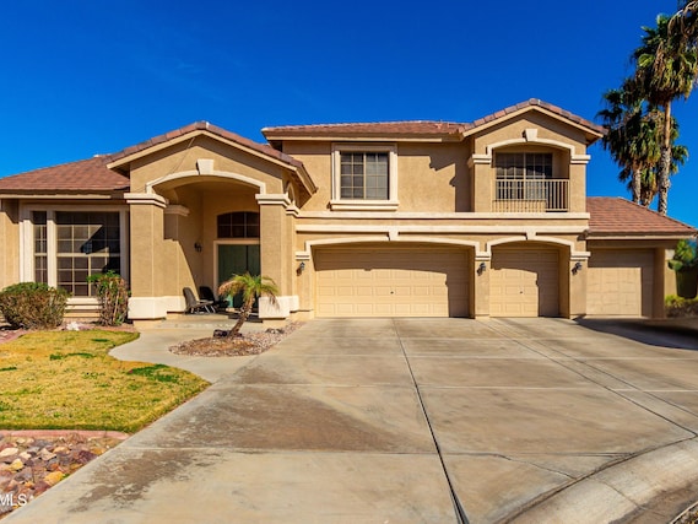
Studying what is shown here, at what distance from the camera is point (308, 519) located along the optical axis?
305 centimetres

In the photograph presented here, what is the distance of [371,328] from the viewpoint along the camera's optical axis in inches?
500

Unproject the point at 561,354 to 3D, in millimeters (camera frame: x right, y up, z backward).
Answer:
(4457, -1934, -9114)

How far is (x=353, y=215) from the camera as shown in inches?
570

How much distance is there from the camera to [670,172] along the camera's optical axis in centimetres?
2548

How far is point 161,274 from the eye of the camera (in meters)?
12.6

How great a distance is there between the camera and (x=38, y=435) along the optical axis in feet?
14.4

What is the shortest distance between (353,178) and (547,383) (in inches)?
408

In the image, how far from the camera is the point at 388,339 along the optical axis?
35.3 feet

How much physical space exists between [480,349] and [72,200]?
13.5 m

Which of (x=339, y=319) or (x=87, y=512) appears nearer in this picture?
(x=87, y=512)

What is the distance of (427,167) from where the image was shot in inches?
612

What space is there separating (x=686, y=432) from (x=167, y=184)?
12.5 metres

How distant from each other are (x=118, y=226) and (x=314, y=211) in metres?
6.75

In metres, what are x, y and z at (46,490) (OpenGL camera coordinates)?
(-2.53, -1.91, -3.43)

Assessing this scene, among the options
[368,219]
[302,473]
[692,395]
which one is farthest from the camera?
[368,219]

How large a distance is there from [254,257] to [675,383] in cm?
1243

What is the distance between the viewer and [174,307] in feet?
43.5

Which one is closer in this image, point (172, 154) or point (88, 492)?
point (88, 492)

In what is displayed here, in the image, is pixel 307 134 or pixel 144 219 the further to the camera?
pixel 307 134

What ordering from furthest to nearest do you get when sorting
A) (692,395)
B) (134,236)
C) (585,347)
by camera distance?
(134,236), (585,347), (692,395)

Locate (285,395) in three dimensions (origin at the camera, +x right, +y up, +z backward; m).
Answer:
(-0.91, -1.89, -5.95)

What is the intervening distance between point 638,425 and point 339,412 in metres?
3.45
